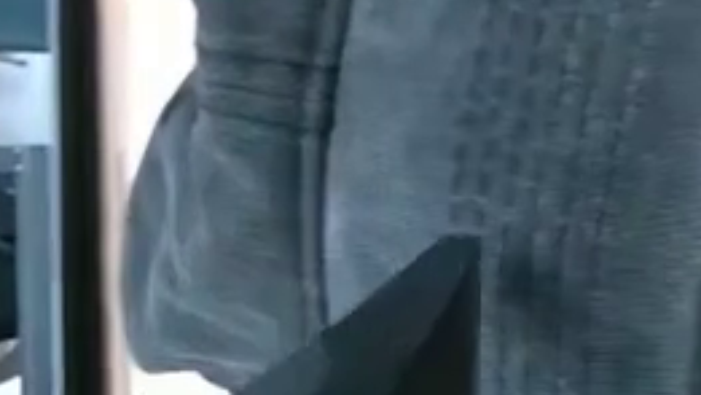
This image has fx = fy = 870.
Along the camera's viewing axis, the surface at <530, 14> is 0.110 m out.
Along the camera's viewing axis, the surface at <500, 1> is 0.115 m out.
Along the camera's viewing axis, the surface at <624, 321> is 0.100 m out.
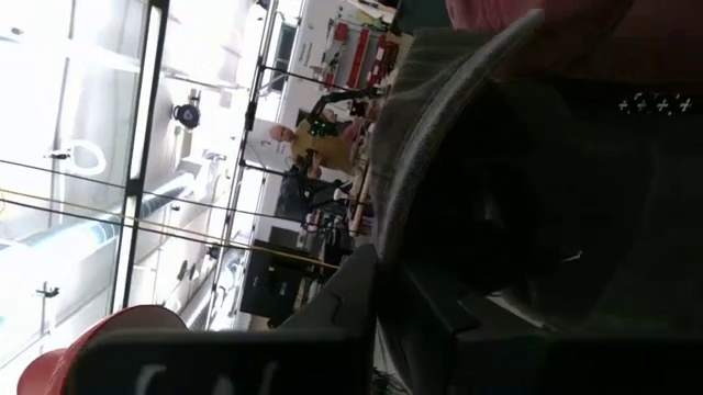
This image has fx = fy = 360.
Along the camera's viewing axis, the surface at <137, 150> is 2.381 m out.
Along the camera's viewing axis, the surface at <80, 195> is 2.860 m out.
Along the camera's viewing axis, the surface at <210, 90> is 3.723 m out.
